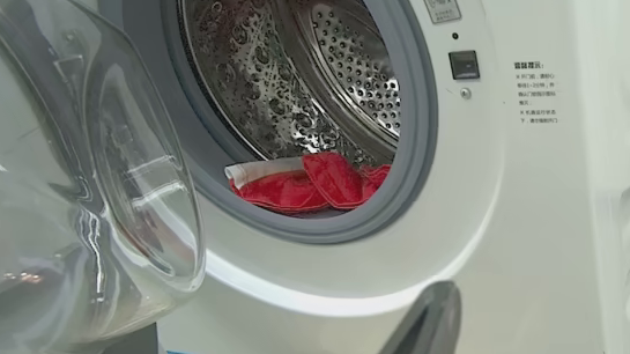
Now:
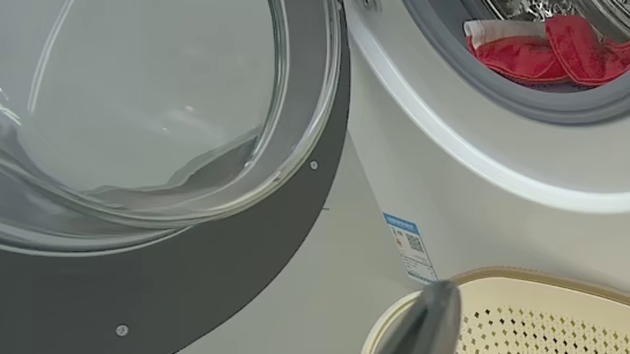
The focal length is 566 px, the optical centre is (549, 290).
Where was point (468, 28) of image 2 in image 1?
[229, 172]
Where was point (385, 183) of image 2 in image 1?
[168, 318]
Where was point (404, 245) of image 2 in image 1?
out of view
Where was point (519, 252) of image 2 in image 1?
out of view
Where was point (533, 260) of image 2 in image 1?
out of view
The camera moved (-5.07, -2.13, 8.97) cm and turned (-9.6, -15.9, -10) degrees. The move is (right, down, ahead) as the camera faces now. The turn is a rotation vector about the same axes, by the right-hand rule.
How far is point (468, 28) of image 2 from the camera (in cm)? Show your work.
Match in image 1: (229, 172)
Lens distortion: small
With the camera's turn undone = (229, 172) rotated by (9.6, 15.9, 10) degrees = (432, 47)
Parallax in x = 432 - 468 = -36 px
Pixels from centre = 432 - 549 = -117 px
Depth = (focal length · move right - pixels from centre · move ahead) / parallax = (566 · (-5.07) - (-117) · 8.97) / (-36) = (-2869.62 - (-1049.49)) / (-36) = -1820.13 / (-36) = 50.6 cm
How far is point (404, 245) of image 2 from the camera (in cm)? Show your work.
Match in image 1: out of view, so can't triangulate
Depth ≈ 71.0 cm
